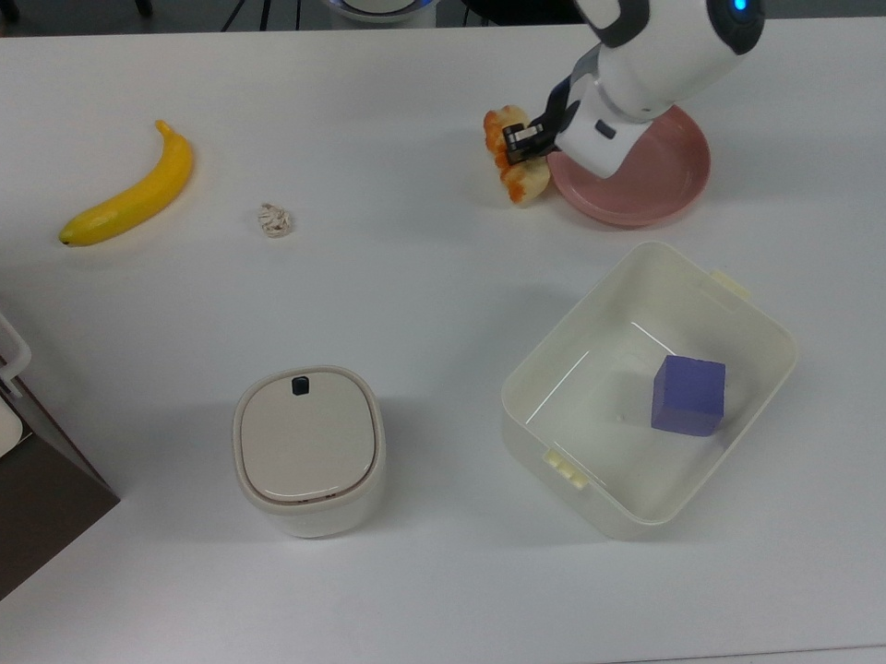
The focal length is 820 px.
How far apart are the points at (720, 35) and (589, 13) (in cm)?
11.6
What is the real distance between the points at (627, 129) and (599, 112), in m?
0.03
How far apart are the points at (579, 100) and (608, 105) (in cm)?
2.7
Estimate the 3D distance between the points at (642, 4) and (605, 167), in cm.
14.9
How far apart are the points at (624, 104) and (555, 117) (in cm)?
9.9
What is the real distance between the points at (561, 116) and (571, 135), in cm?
7.3
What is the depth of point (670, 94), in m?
0.71
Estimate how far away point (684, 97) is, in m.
0.71
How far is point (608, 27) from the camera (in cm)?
69.1
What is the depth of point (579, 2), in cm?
70.4
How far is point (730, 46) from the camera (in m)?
0.65
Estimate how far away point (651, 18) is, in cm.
67.1
